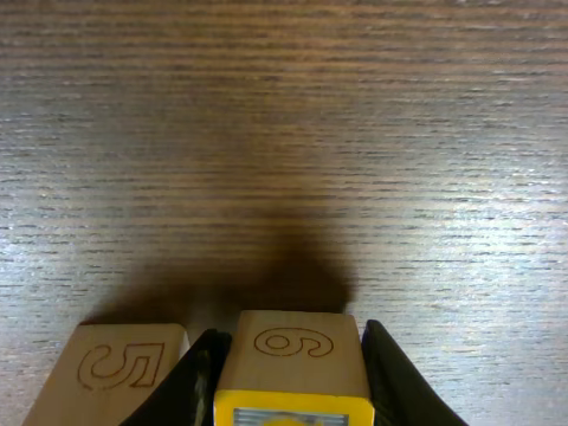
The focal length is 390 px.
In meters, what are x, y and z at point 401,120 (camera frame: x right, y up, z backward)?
(0.024, 0.019, -0.078)

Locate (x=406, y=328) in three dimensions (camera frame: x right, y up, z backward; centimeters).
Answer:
(3.4, -3.2, -10.7)

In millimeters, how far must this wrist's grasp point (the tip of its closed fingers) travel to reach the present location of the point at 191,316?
26

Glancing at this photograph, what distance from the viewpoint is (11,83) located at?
72 mm

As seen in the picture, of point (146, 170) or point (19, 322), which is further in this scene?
point (19, 322)

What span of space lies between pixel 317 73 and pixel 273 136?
1.5 cm

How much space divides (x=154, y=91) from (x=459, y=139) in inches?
2.45

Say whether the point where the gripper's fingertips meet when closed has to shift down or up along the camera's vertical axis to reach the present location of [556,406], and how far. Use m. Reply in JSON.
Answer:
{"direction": "down", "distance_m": 0.030}

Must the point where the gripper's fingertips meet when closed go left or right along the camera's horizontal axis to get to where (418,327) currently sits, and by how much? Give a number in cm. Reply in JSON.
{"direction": "right", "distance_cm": 3.9}

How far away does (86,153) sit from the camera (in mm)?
79

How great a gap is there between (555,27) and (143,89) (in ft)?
0.253

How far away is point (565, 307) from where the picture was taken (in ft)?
0.341

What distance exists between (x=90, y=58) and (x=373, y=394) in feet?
0.279

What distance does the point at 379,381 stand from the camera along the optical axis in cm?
7.5

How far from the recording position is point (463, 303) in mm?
103

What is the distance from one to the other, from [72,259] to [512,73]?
10.5 centimetres

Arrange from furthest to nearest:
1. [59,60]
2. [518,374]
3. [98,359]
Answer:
[518,374], [98,359], [59,60]

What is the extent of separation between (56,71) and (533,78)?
0.091 metres

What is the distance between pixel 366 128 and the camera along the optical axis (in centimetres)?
7.8

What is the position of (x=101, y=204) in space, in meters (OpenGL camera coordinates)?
(-0.041, 0.002, -0.085)

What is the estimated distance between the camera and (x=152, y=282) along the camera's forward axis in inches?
3.80

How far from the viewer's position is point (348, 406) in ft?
0.240

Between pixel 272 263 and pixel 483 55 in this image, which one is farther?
pixel 272 263

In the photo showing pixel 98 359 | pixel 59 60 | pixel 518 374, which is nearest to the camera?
pixel 59 60

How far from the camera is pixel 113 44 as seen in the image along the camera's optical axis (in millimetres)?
69

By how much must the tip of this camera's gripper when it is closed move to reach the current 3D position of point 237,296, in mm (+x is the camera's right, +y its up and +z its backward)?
(-11, 13, -4)

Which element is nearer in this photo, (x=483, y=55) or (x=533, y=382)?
(x=483, y=55)
